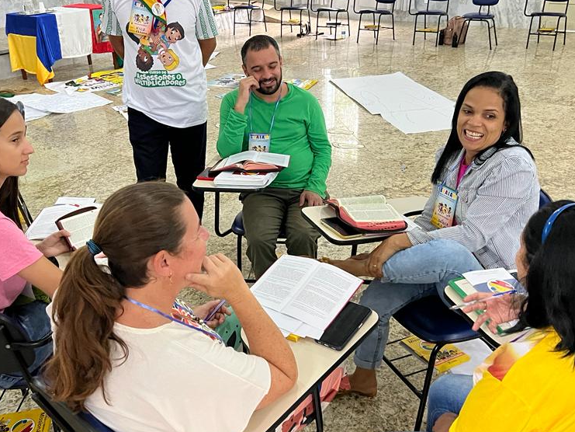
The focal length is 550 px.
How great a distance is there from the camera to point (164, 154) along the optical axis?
3196 millimetres

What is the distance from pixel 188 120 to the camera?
3051 mm

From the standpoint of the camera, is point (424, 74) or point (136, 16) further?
point (424, 74)

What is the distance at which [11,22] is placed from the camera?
23.0ft

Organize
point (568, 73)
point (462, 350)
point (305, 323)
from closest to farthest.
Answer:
point (305, 323), point (462, 350), point (568, 73)

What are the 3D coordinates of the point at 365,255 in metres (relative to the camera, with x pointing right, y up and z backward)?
(0.32, -0.16, -2.30)

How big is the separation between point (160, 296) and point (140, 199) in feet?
0.73

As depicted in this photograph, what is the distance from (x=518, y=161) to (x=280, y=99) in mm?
1227

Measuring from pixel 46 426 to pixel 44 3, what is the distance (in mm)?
8771

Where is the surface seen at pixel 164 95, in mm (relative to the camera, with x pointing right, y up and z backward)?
(-666, 652, -2960)

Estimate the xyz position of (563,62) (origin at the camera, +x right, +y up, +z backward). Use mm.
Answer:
(3830, 2131, -7745)

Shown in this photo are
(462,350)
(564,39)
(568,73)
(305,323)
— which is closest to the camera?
(305,323)

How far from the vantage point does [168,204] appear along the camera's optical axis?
1.19 meters

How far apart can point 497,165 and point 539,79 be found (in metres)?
5.58

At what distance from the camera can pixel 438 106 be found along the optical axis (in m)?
6.03

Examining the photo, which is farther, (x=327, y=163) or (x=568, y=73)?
(x=568, y=73)

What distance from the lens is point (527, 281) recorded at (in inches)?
48.8

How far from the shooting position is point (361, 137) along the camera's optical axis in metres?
5.20

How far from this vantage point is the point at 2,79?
740 centimetres

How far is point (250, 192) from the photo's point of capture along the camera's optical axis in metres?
2.82

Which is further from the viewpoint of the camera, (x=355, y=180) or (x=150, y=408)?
(x=355, y=180)

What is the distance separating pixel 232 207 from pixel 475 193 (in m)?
2.10

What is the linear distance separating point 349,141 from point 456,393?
3.68 meters
